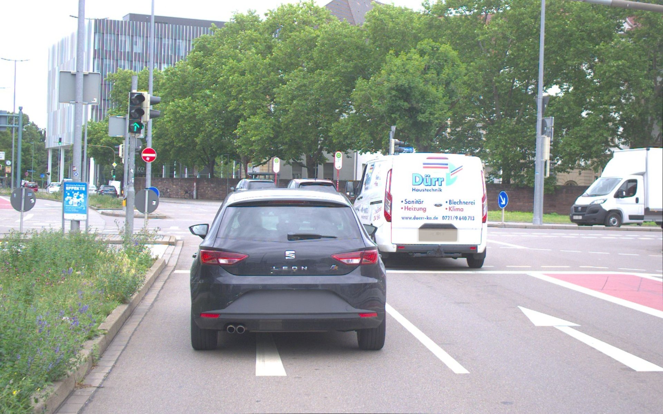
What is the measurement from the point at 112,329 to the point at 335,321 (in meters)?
3.05

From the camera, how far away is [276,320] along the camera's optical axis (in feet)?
31.0

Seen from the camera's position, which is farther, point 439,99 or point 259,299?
point 439,99

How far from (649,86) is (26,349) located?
75367mm

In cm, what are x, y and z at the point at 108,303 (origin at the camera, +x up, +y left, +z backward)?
(-113, 250, -1340)

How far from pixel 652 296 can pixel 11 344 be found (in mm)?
11567

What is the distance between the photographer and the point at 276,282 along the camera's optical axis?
9.45m

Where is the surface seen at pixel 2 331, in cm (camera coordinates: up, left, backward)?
(-75, 191, -691)

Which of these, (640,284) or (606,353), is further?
(640,284)

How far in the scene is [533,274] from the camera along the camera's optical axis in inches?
792

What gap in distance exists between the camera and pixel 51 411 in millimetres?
7254

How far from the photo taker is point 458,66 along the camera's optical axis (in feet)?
247

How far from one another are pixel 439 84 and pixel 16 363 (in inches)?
2612

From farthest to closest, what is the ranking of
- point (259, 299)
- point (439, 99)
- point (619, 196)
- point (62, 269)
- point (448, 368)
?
point (439, 99) > point (619, 196) > point (62, 269) > point (448, 368) > point (259, 299)

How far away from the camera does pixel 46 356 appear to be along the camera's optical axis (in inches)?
301

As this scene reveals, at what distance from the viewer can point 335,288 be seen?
9.42m

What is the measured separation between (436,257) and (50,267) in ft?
22.3

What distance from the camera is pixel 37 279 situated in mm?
13976

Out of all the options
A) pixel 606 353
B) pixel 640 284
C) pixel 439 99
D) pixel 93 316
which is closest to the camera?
pixel 606 353

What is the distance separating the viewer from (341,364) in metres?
10.2

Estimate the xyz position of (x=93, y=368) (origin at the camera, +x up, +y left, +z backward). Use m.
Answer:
(-1.15, 1.65, -8.27)

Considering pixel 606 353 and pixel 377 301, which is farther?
pixel 606 353

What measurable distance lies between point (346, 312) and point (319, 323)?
34cm
